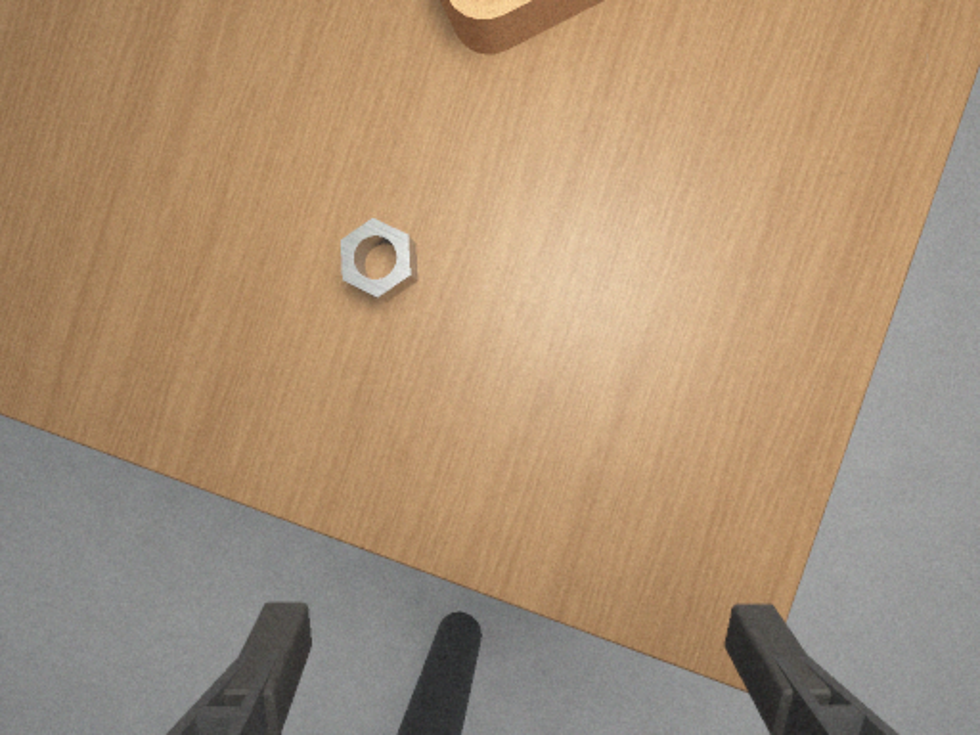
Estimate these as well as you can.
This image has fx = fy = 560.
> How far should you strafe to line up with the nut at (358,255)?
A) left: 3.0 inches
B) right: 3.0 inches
A
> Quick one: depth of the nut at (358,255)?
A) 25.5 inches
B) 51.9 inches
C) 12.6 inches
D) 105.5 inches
C
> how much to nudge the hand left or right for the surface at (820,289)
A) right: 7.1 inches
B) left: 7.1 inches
A
